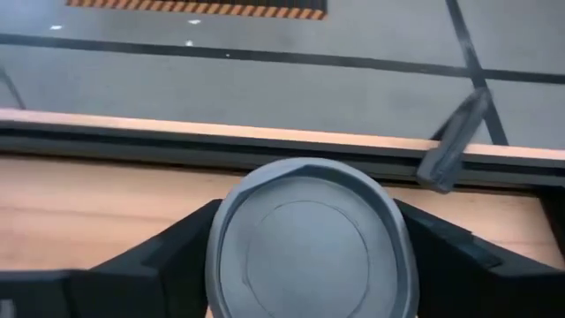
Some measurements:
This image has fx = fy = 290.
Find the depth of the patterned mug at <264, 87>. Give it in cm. Patterned mug not found.
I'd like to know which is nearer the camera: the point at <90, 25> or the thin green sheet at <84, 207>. No thin green sheet visible.
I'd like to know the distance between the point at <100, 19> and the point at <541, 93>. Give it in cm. 231
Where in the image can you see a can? <309, 243>
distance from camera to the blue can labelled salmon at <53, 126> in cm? Not in view.
